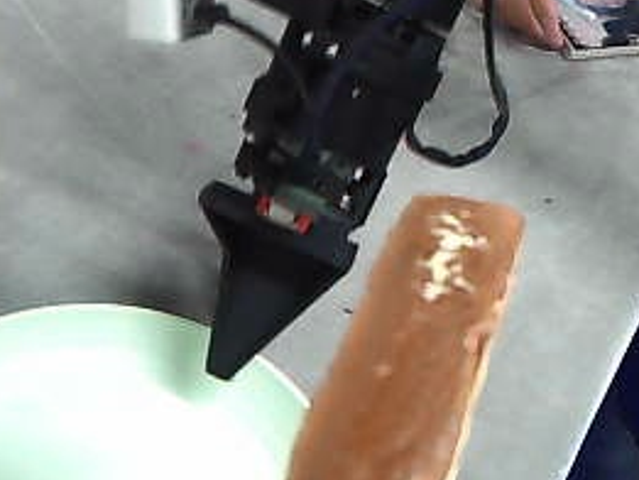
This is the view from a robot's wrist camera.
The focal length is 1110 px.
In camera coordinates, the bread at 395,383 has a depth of 121 millimetres.
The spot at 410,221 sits 141 millimetres from the camera.
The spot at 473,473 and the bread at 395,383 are 387 millimetres apart.
